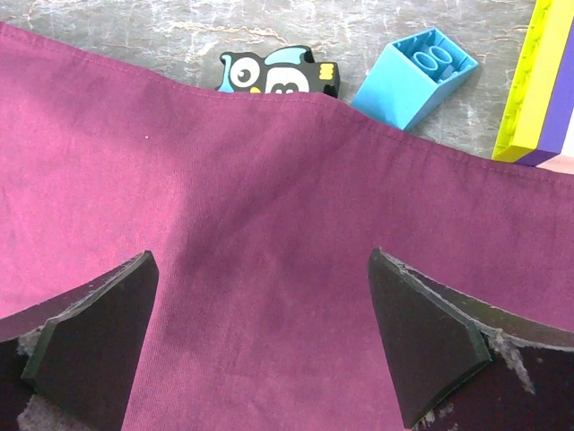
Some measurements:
Which one's further back, point column 46, row 411 or the yellow-green brick located at column 536, row 80?
[A] the yellow-green brick located at column 536, row 80
[B] point column 46, row 411
A
Is point column 549, row 333 further back in the scene than the flat cloth located at column 246, row 206?
[A] No
[B] Yes
A
Is the separation between point column 335, row 207 and the camera under 250 millimetres?
[A] Yes
[B] No
A
Give the depth of the blue block located at column 415, row 77 relative to the camera.
[A] 45 millimetres
[B] 182 millimetres
[C] 90 millimetres
[D] 22 millimetres
B
84 millimetres: is point column 177, row 88 farther than that from the camera?
[A] Yes
[B] No
A
Give me the range from the camera to point column 85, row 351.
[A] 203 millimetres
[B] 134 millimetres
[C] 59 millimetres
[D] 89 millimetres
D
